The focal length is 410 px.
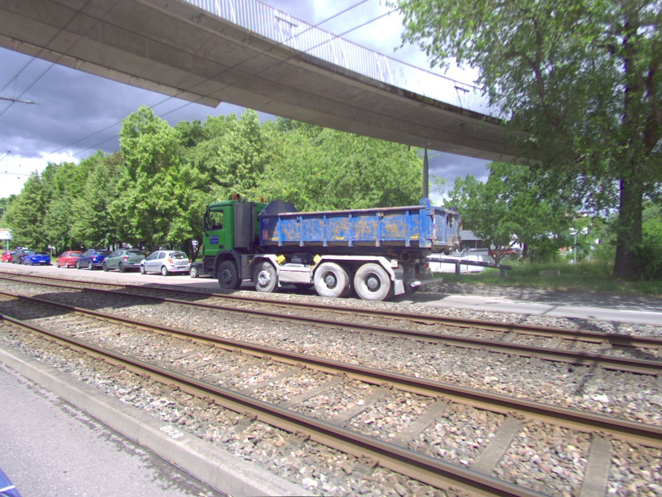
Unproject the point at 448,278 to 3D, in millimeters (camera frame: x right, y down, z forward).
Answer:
(3130, 788, 11346)

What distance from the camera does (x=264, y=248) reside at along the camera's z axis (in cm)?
1398

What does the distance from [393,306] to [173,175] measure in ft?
89.2

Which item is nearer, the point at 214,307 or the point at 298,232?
the point at 214,307

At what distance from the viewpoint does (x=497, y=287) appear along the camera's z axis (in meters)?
14.7

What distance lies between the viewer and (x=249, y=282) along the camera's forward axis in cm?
1360

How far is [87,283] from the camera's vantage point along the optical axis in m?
17.7

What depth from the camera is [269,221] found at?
14911 millimetres

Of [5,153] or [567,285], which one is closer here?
[567,285]

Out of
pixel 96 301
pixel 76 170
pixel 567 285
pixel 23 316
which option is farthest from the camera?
pixel 76 170

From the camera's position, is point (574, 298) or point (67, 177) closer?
point (574, 298)

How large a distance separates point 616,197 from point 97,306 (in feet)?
47.6

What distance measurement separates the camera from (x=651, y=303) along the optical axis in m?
11.5

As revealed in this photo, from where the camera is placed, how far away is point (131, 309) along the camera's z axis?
9.70 metres

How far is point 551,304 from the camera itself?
11116mm

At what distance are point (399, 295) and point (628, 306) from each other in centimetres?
582

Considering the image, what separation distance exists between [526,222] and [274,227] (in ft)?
31.9

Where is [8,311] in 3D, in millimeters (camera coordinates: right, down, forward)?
(-8321, 1579, 10067)

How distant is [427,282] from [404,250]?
1.04m

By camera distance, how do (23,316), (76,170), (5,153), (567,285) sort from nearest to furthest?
(23,316), (567,285), (5,153), (76,170)

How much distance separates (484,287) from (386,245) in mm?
4926

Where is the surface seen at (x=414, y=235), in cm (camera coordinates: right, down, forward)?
(210, -32, 1063)

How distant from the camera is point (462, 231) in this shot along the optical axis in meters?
10.8
